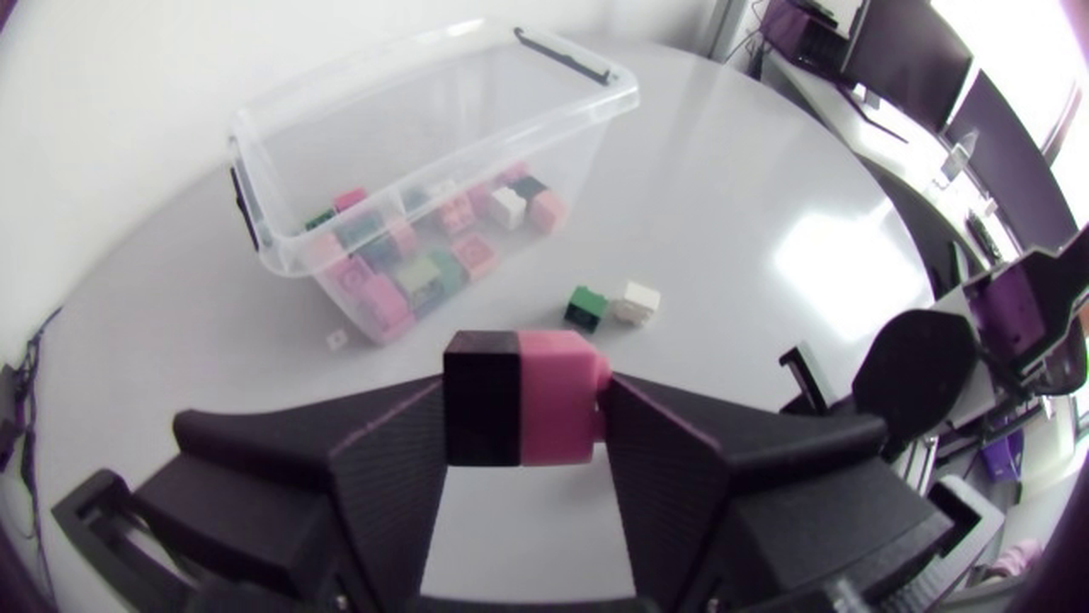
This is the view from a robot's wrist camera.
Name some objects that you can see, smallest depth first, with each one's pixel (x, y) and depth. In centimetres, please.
- pink toy block: [562, 373], 9.1 cm
- pink toy block: [354, 271], 21.2 cm
- pink toy block: [402, 234], 21.7 cm
- pink toy block: [456, 215], 24.4 cm
- pink toy block: [480, 194], 24.5 cm
- pink toy block: [380, 297], 25.0 cm
- green toy block: [419, 280], 27.3 cm
- white toy block: [507, 208], 28.9 cm
- pink toy block: [472, 251], 30.3 cm
- green toy block: [453, 276], 31.2 cm
- green toy block: [586, 309], 31.6 cm
- white toy block: [638, 303], 32.4 cm
- pink toy block: [548, 213], 35.4 cm
- clear plastic storage box: [397, 177], 37.6 cm

